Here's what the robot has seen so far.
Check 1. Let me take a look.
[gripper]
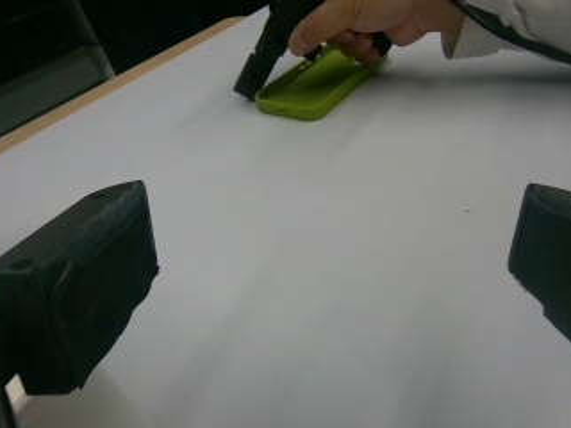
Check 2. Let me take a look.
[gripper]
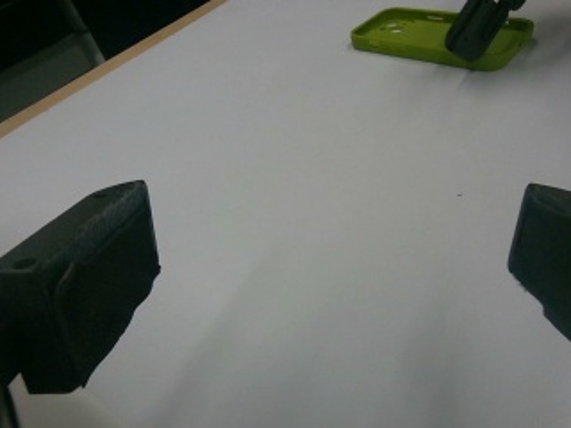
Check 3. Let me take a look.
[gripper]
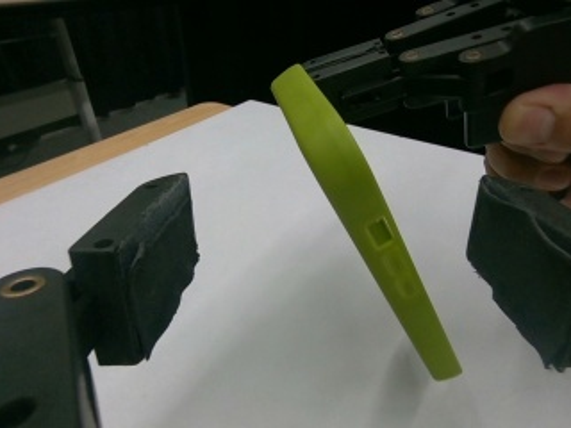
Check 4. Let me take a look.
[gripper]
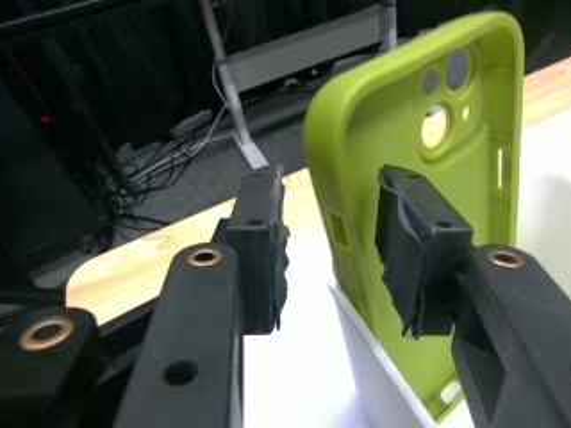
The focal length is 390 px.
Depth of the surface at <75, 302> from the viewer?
0.304m
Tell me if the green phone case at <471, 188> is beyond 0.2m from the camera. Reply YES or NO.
NO
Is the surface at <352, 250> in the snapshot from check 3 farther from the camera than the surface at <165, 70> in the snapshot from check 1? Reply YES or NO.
NO
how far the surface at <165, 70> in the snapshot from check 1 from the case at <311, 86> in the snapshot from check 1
0.228m
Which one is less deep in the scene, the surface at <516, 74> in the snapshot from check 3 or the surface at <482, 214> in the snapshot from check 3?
The surface at <482, 214> in the snapshot from check 3
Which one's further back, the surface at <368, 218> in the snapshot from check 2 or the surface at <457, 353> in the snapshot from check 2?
The surface at <368, 218> in the snapshot from check 2
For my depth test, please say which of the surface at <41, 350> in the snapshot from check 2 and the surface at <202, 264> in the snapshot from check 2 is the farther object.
The surface at <202, 264> in the snapshot from check 2
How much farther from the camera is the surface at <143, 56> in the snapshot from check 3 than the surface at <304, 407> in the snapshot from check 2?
2.118m
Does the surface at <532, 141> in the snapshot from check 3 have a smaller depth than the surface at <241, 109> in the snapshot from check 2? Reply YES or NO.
YES
